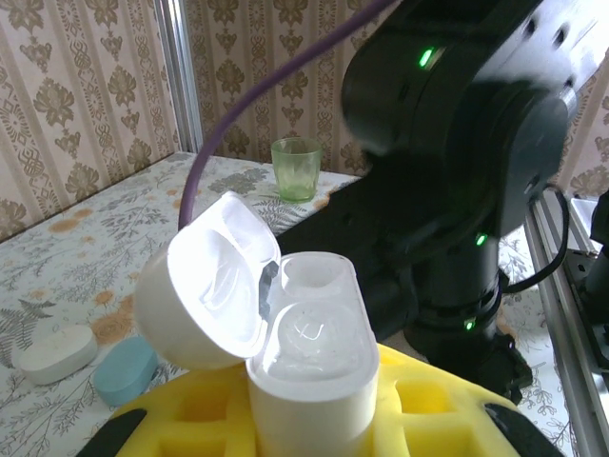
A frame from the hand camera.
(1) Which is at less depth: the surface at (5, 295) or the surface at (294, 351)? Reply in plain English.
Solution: It looks like the surface at (294, 351) is nearer.
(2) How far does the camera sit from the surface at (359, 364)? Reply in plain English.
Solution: Looks like 2.3 inches.
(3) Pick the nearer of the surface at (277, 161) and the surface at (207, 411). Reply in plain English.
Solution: The surface at (207, 411) sits closer.
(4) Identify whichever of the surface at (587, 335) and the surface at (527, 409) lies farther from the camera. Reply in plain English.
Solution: The surface at (587, 335) is further.
